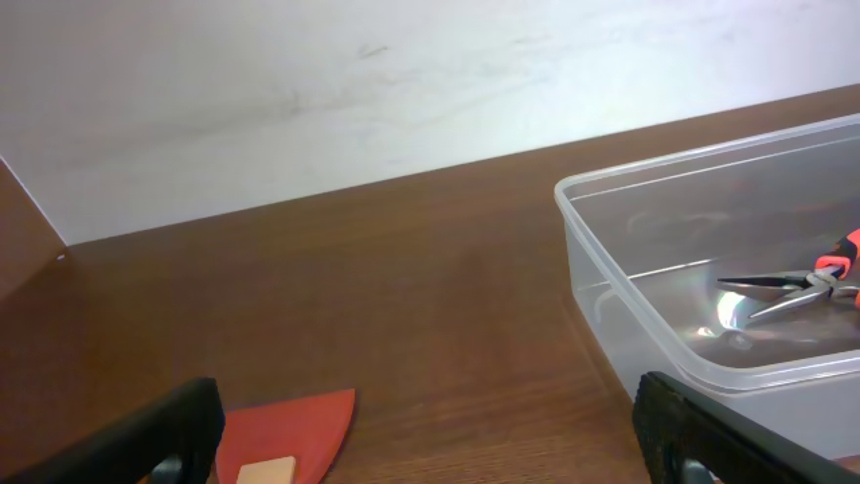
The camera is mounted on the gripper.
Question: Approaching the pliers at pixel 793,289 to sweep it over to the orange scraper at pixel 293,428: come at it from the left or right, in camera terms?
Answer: Right.

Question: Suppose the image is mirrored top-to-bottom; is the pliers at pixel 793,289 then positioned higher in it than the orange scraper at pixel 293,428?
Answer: No.

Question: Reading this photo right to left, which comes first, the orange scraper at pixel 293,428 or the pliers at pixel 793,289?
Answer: The pliers.

